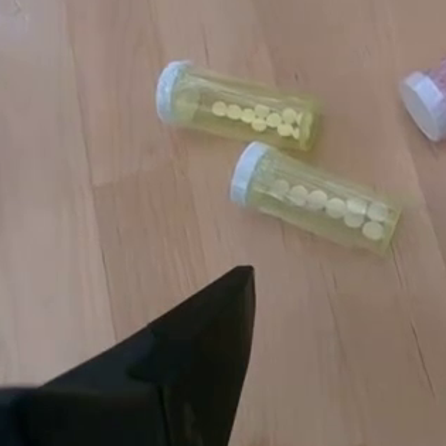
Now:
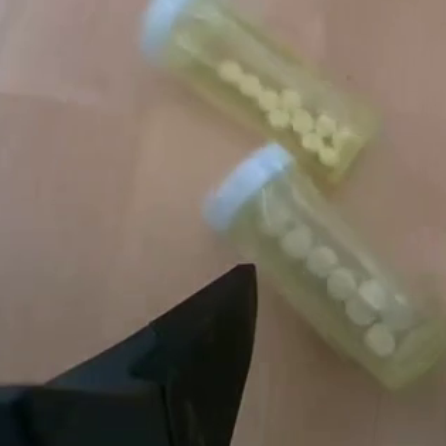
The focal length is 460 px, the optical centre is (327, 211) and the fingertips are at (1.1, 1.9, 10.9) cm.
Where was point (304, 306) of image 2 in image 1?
[316, 230]
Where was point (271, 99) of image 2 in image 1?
[250, 114]
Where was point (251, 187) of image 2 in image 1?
[249, 174]
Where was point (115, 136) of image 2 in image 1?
[171, 179]
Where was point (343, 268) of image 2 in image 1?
[334, 198]
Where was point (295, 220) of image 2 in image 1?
[288, 181]
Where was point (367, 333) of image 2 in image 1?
[362, 230]
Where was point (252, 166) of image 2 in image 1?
[248, 160]
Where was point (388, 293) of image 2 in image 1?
[368, 202]
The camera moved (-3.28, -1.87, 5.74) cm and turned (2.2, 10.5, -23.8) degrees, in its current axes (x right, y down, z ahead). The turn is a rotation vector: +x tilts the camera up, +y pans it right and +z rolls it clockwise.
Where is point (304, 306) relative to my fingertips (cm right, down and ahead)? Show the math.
In image 1: (316, 230)
Lens distortion: small
Corrected for the turn = (316, 230) rotated by (-2.2, -10.5, 23.8) degrees = (222, 224)
Parallax in x = 222 − 304 = -82 px
Pixels from centre = 222 − 327 = -105 px
Depth = (focal length × move right − pixels from centre × move ahead) ÷ parallax = (460 × (-3.28) − (-105) × 5.74) ÷ (-82) = (-1508.8 − (-602.7)) ÷ (-82) = -906.1 ÷ (-82) = 11.1 cm
Right of the camera = (x − centre x) × depth ÷ focal length = (304 − 327) × 11.1 ÷ 460 = -0.6 cm
Down from the camera = (y − centre y) × depth ÷ focal length = (306 − 211) × 11.1 ÷ 460 = 2.3 cm
From the fingertips = (right, down, depth) − fingertips = (-0.6, 2.3, 11.1) − (1.1, 1.9, 10.9) = (-1.7, 0.4, 0.2) cm
Would closing now pinch that exact spot? yes
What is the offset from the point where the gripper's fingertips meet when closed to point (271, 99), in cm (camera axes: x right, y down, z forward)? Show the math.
In image 1: (250, 114)
Lens distortion: small
Corrected for the turn = (250, 114) rotated by (-2.2, -10.5, 23.8) degrees = (208, 87)
Parallax in x = 208 − 271 = -63 px
Pixels from centre = 208 − 327 = -119 px
Depth = (focal length × move right − pixels from centre × move ahead) ÷ parallax = (460 × (-3.28) − (-119) × 5.74) ÷ (-63) = (-1508.8 − (-683.06)) ÷ (-63) = -825.74 ÷ (-63) = 13.1 cm
Right of the camera = (x − centre x) × depth ÷ focal length = (271 − 327) × 13.1 ÷ 460 = -1.6 cm
Down from the camera = (y − centre y) × depth ÷ focal length = (99 − 211) × 13.1 ÷ 460 = -3.2 cm
From the fingertips = (right, down, depth) − fingertips = (-1.6, -3.2, 13.1) − (1.1, 1.9, 10.9) = (-2.7, -5.1, 2.2) cm
Would closing now pinch that exact spot? no
